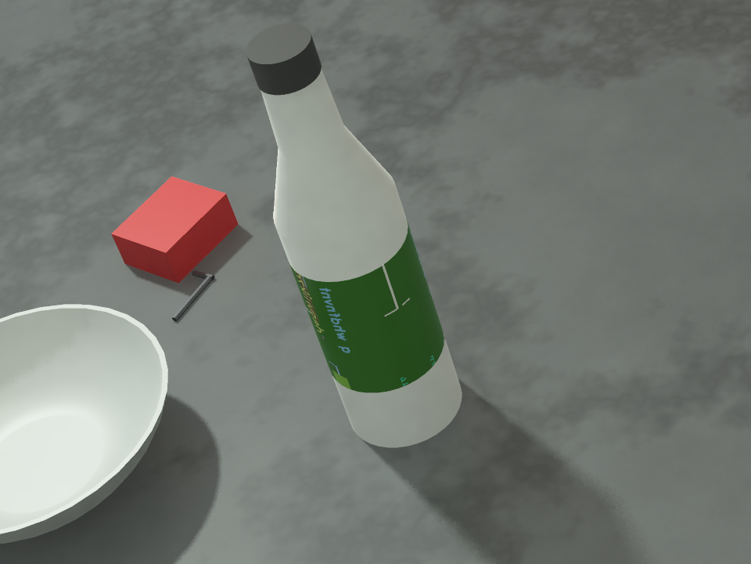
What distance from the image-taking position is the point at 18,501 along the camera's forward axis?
1025 mm

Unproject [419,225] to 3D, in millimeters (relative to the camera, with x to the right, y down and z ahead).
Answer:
(25, -32, 1115)

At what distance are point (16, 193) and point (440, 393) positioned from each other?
1.272ft

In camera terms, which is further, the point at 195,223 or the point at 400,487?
the point at 195,223

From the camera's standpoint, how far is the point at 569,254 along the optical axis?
106.4cm

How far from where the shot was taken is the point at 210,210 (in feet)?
3.733

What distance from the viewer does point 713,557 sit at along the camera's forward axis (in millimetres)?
886

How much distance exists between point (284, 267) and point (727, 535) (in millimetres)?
333

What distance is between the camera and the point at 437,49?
1241 mm

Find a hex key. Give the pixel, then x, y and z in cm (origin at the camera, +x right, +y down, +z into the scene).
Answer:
[195,293], at (-10.2, 0.6, 111.7)

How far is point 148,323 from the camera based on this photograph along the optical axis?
111.3 centimetres

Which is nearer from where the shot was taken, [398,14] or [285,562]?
[285,562]

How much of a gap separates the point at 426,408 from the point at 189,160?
0.314 meters

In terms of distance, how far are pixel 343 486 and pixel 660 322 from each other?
7.24 inches

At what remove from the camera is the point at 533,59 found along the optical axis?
120.7cm

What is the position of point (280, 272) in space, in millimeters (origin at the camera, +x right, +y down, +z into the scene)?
(-54, -5, 1116)

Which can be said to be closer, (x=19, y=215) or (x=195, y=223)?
(x=195, y=223)

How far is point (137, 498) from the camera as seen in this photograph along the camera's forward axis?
1.010 m
